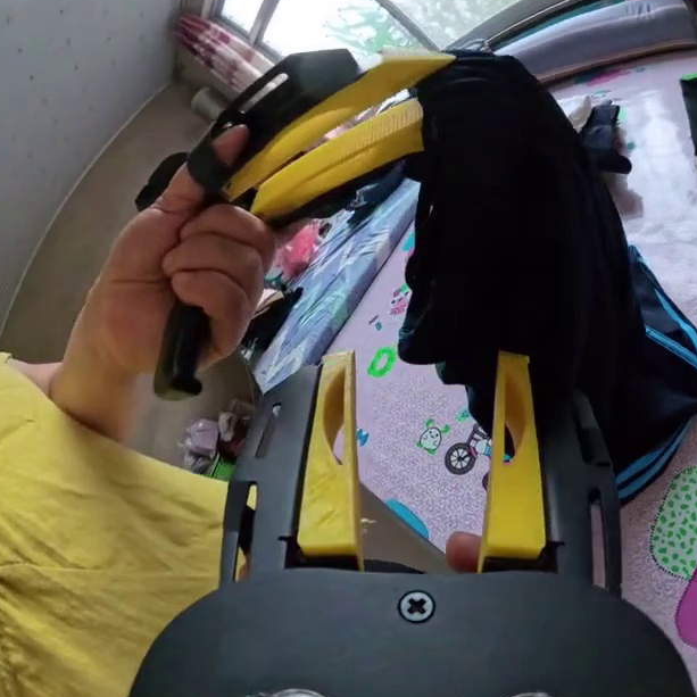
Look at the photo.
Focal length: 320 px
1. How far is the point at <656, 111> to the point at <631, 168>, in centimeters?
27.9 cm
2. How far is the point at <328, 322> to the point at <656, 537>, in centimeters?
99.0 cm
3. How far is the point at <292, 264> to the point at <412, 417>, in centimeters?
151.1 cm
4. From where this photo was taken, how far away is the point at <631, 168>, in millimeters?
415 mm
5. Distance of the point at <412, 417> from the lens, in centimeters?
57.6 cm
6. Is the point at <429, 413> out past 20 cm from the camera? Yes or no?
Yes
